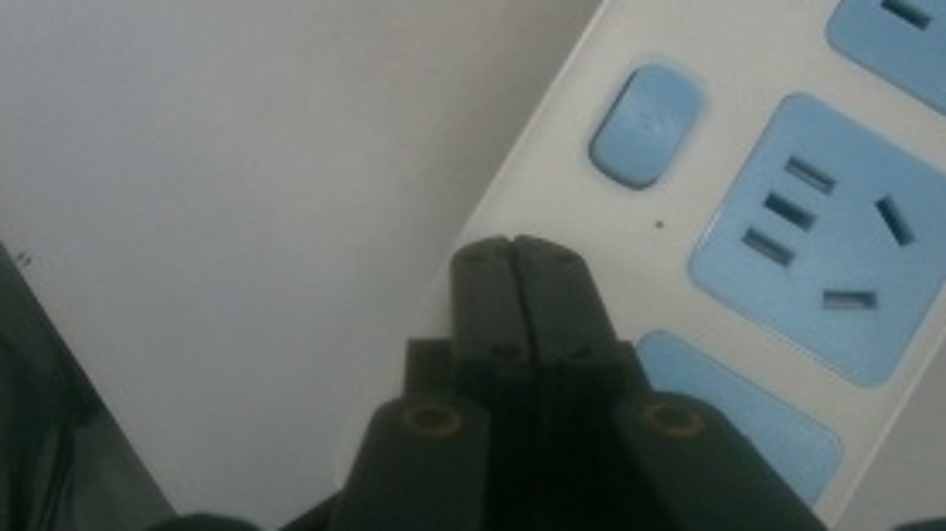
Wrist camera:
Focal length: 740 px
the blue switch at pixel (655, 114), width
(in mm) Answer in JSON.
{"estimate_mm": 11}
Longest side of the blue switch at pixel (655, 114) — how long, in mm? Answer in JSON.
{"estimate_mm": 18}
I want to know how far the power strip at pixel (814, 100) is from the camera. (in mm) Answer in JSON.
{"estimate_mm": 111}
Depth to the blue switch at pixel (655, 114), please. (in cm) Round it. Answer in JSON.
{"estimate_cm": 11}
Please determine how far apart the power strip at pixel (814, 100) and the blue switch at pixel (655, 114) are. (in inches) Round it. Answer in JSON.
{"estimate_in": 1}
